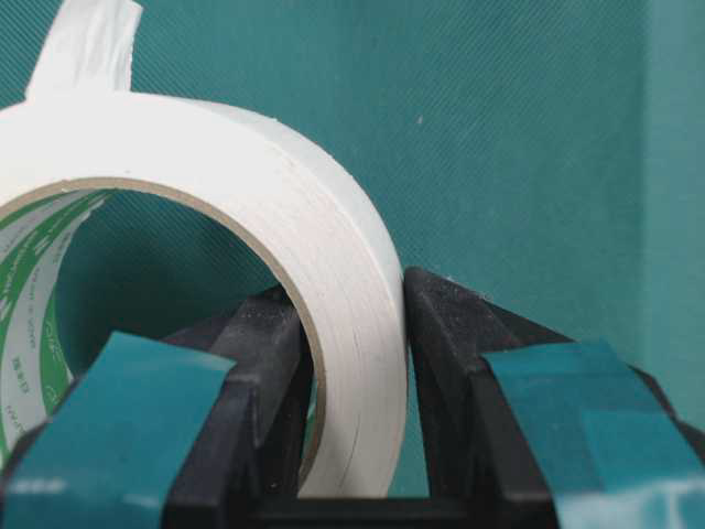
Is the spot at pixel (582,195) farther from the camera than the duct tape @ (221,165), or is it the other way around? spot at pixel (582,195)
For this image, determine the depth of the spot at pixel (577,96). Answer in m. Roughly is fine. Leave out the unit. 0.21
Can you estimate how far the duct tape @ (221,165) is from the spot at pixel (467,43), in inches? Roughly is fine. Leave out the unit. 5
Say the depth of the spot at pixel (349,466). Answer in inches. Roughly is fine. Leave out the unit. 5
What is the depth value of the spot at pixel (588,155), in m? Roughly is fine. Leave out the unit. 0.22
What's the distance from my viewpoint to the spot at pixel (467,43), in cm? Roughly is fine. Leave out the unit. 21
